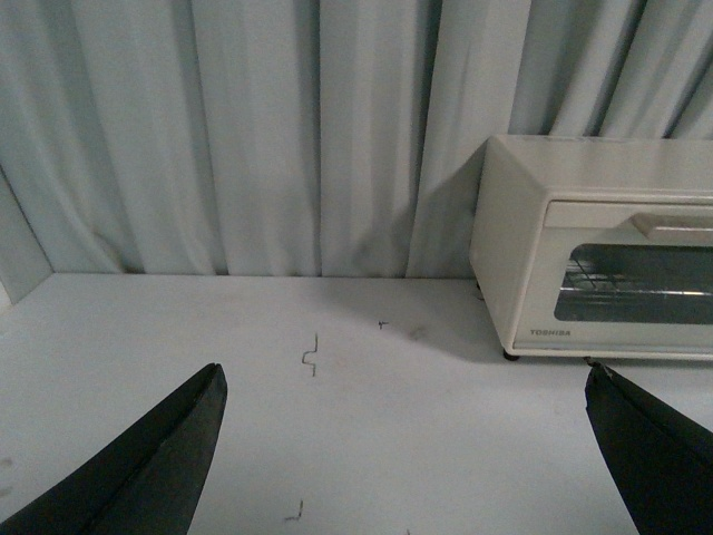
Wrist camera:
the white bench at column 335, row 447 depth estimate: 15.0 inches
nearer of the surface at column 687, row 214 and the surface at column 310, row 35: The surface at column 687, row 214
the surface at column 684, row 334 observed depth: 17.3 inches
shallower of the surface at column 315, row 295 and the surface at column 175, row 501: The surface at column 175, row 501
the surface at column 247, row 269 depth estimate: 23.2 inches
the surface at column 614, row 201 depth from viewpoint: 14.1 inches
